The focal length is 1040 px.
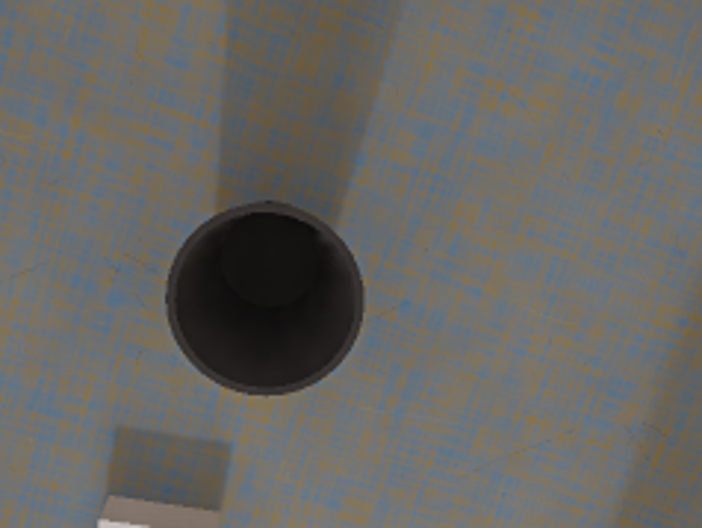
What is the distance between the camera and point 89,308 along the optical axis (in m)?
0.440

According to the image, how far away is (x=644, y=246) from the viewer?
1.475 ft

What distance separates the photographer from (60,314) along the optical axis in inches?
17.31

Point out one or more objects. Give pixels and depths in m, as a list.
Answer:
- cup [263,299]: 0.440 m

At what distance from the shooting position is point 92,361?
0.444m

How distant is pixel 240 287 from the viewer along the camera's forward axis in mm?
438

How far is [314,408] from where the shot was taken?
0.454 meters
